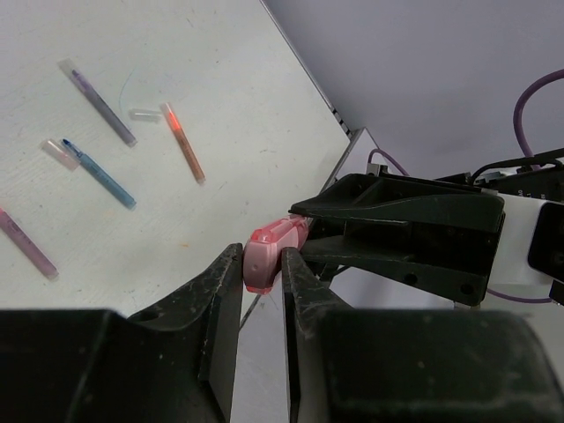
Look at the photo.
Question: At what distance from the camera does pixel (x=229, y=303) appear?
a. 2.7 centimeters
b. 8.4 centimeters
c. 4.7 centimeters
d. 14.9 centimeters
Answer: b

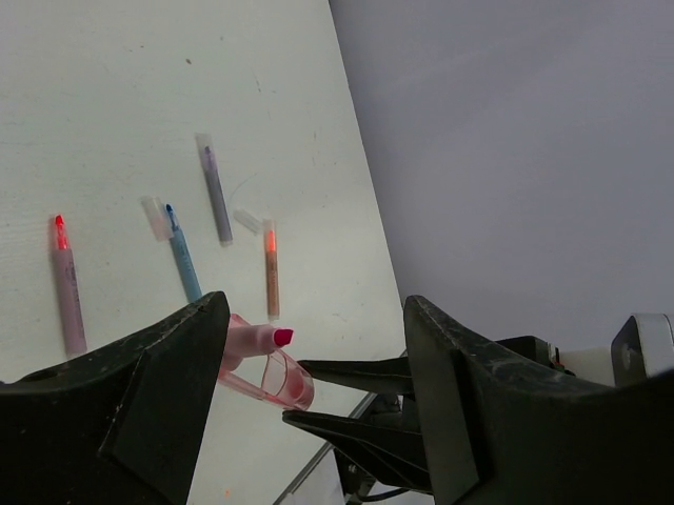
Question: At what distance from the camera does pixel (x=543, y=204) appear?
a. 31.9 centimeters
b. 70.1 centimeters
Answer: b

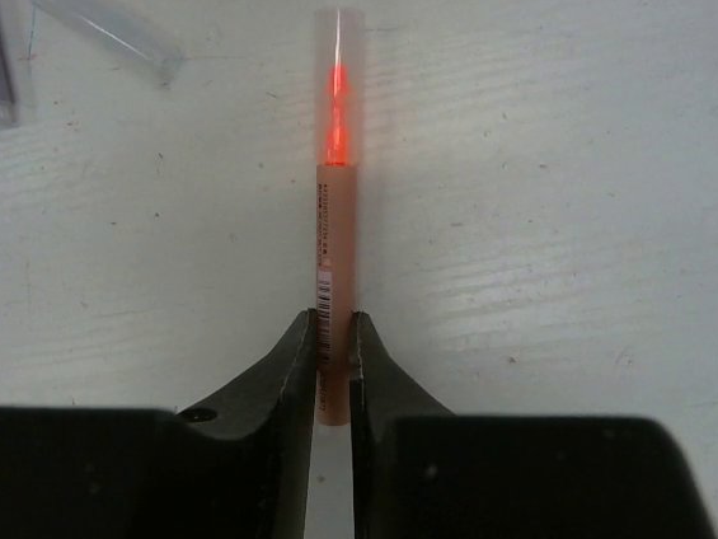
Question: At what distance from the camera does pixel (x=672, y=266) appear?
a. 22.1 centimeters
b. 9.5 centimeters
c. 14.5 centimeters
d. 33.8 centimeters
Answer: c

